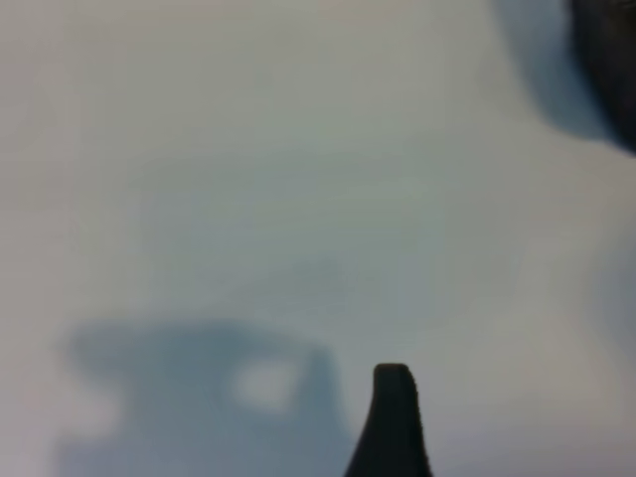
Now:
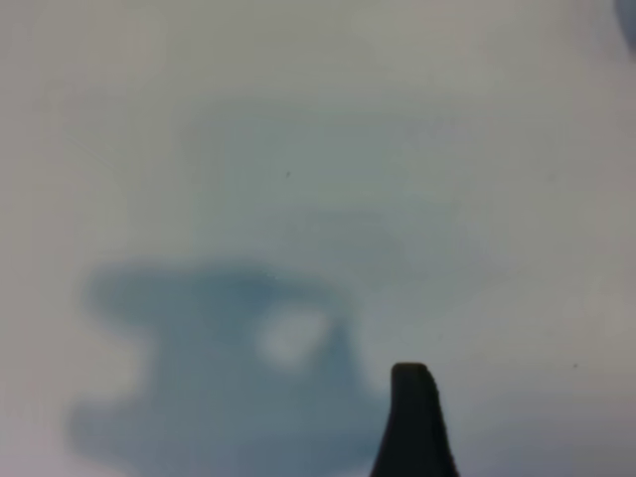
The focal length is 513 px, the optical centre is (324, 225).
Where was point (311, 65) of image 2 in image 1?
[244, 142]
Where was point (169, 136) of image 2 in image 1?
[119, 217]
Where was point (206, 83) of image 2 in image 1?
[150, 167]
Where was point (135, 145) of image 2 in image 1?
[89, 228]
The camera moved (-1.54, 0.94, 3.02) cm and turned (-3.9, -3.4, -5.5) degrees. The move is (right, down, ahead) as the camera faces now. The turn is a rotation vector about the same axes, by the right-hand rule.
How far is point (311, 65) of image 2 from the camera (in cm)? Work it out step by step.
Match in image 1: (244, 142)
Lens distortion: small
Corrected for the turn = (244, 142) rotated by (3.9, 3.4, 5.5) degrees = (284, 101)
Parallax in y = 101 − 65 = 36 px
Pixels from centre = 101 − 225 = -124 px
Depth = (focal length × move down − pixels from centre × move ahead) / parallax = (513 × 0.94 − (-124) × 3.02) / 36 = (482.22 − (-374.48)) / 36 = 856.7 / 36 = 23.8 cm
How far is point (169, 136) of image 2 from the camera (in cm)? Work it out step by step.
Match in image 1: (119, 217)
Lens distortion: small
Corrected for the turn = (119, 217) rotated by (3.9, 3.4, 5.5) degrees = (156, 165)
Parallax in y = 165 − 136 = 29 px
Pixels from centre = 165 − 225 = -60 px
Depth = (focal length × move down − pixels from centre × move ahead) / parallax = (513 × 0.94 − (-60) × 3.02) / 29 = (482.22 − (-181.2)) / 29 = 663.42 / 29 = 22.9 cm
